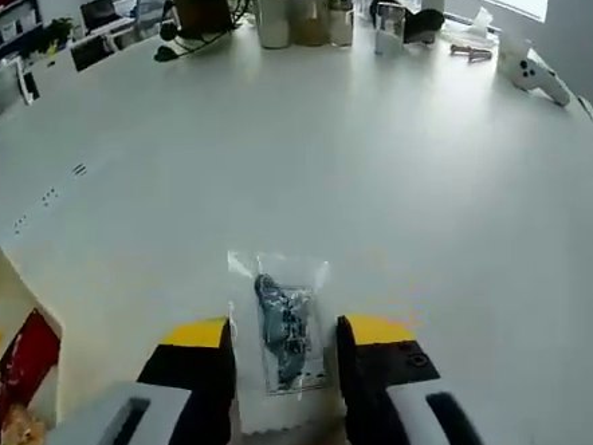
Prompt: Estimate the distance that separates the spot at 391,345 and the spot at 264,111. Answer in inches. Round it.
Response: 9

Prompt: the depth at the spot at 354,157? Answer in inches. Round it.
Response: 8

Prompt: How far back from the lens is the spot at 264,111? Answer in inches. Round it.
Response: 10

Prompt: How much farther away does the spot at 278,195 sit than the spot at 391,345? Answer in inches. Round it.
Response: 4

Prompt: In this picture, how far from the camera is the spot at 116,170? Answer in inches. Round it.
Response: 8

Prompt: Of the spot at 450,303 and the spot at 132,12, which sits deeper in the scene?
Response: spot at 132,12

